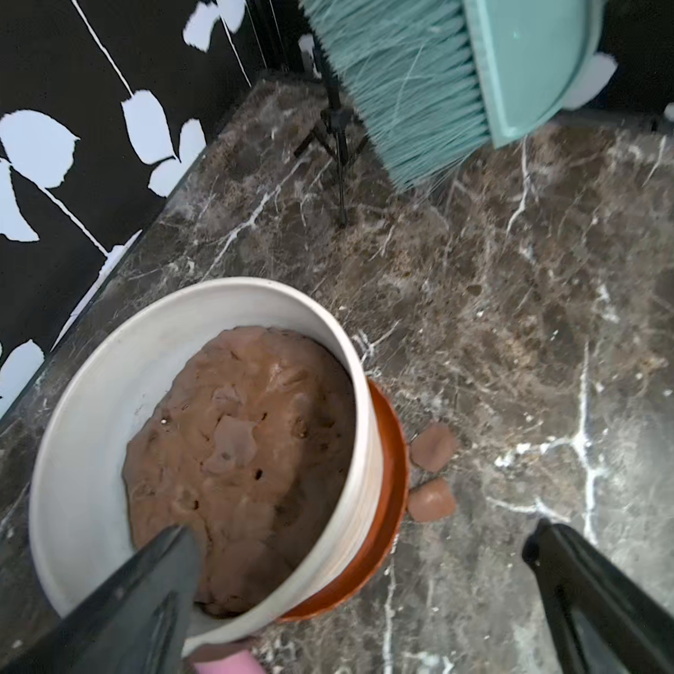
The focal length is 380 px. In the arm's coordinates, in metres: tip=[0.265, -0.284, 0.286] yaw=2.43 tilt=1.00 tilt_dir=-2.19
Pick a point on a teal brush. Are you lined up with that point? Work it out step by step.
Teal brush: at (454, 73)
Going straight down, the gripper lands at: (410, 556)
Gap right in the picture ≈ 0.045 m
Gap up in the picture ≈ 0.190 m
Picture right, in the arm's axes = (cos(yaw), sin(yaw)) = (cos(2.43), sin(2.43)) = (-0.757, 0.653)
Picture up, in the arm's axes = (-sin(yaw), cos(yaw)) = (-0.653, -0.757)
Move = gap right × picture right + gap up × picture up = 0.045 × (-0.757, 0.653) + 0.190 × (-0.653, -0.757) = (-0.158, -0.114) m
Target = tip + move = (0.265, -0.284) + (-0.158, -0.114) = (0.107, -0.398) m
Length of the move = √((-0.158)² + (-0.114)²) = 0.195 m
Lined up (within 0.02 m)? 0.195 ≥ 0.02, so no
